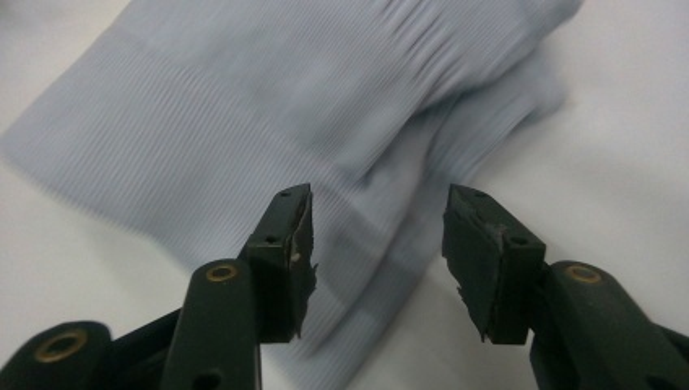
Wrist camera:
Checking point <624, 184> against point <73, 288>, the one with less depth is point <624, 184>.
In camera coordinates, point <429, 280> has a depth of 12.5 cm.
Point <663, 121> lies at roughly 13.0 cm from the camera.
The camera is separated from point <429, 197> by 11.9 cm.
